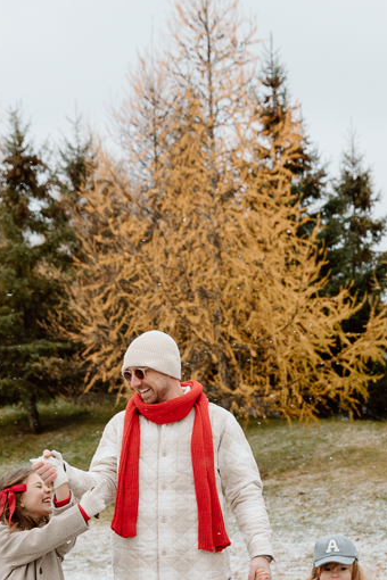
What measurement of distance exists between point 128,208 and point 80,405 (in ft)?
21.4

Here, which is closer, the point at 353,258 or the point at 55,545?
the point at 55,545

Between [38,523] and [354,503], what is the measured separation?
9.44 metres

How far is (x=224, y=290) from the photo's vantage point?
45.6ft

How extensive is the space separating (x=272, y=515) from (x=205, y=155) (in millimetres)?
5768

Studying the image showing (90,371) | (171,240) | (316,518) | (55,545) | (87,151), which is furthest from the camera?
(87,151)

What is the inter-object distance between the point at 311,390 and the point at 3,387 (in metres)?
8.07

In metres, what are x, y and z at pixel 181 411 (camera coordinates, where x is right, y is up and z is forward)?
(-0.05, -0.50, 3.75)

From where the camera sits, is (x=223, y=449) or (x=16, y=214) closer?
(x=223, y=449)

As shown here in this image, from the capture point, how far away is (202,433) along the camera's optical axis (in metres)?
3.72

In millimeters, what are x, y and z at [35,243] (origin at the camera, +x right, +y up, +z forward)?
(-3468, 986, 20557)

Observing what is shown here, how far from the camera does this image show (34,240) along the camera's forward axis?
20.7 meters

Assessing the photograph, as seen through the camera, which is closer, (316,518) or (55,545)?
(55,545)

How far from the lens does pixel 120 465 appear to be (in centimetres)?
372

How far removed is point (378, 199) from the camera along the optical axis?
2301 centimetres

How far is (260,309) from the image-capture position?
13.7 meters

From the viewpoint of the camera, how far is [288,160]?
14.9 metres

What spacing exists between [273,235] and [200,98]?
2799 millimetres

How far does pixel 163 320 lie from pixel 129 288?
2.38 meters

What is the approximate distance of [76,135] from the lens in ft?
80.3

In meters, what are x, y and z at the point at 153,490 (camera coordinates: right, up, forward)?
(-0.17, -0.83, 3.68)

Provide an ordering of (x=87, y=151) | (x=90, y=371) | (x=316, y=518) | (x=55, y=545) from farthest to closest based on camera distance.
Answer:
1. (x=87, y=151)
2. (x=90, y=371)
3. (x=316, y=518)
4. (x=55, y=545)

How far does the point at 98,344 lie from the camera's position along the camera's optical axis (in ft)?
52.2
